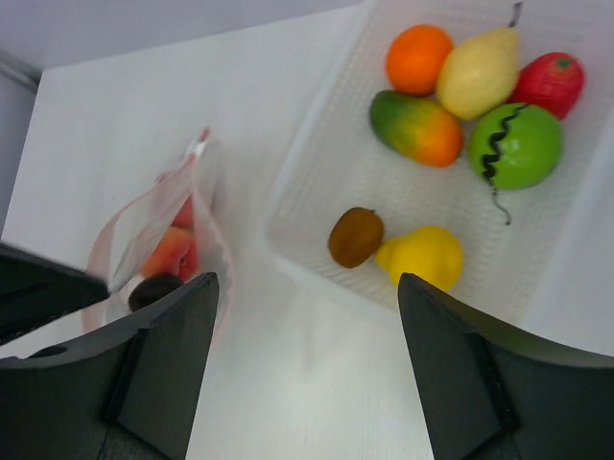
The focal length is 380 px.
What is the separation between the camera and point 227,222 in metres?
0.52

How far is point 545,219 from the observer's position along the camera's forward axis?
353 mm

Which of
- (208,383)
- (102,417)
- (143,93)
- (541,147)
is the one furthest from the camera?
(143,93)

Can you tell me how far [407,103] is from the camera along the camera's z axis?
404mm

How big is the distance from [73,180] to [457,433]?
71.0 cm

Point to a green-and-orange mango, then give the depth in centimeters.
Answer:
(416, 126), 39.3 centimeters

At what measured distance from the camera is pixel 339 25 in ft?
1.73

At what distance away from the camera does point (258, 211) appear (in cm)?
50.3

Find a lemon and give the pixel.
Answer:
[422,257]

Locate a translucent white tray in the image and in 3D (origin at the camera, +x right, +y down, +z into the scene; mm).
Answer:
(384, 192), at (88, -50, 451)

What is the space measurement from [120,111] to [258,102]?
26.4cm

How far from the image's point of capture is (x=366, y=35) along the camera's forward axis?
0.41 m

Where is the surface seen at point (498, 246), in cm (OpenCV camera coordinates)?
(19.9, 1.3, 39.6)

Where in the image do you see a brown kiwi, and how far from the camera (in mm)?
[355, 237], 396 mm

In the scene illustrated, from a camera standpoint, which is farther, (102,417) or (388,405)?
(388,405)

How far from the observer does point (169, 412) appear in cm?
9.9

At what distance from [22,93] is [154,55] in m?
0.32

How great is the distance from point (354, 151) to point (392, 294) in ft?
0.58

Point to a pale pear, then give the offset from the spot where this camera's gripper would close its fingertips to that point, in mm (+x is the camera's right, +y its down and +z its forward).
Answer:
(478, 72), offset (161, -173, 204)

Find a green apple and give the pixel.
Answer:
(515, 144)

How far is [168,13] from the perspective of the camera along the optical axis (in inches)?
22.34

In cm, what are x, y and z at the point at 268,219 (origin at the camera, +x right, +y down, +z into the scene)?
(-4.3, -1.4, 38.0)

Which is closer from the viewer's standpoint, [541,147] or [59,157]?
[541,147]
